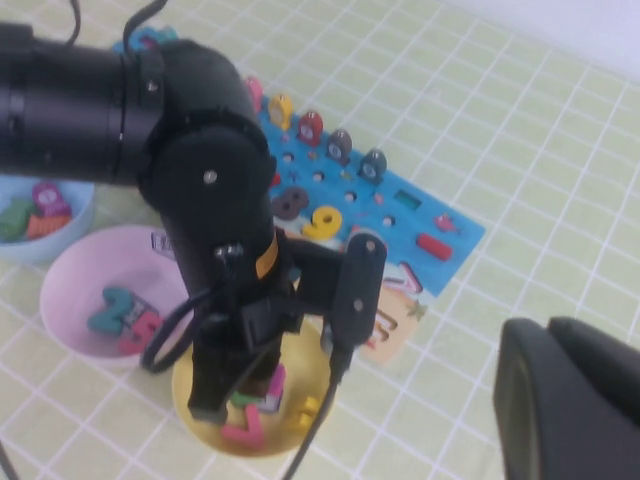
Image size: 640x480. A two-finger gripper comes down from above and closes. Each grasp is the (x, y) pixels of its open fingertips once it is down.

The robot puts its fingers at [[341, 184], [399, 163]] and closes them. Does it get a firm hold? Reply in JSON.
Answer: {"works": true}

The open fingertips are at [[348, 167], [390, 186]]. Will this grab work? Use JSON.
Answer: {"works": true}

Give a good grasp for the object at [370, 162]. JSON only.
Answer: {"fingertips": [[337, 180], [403, 167]]}

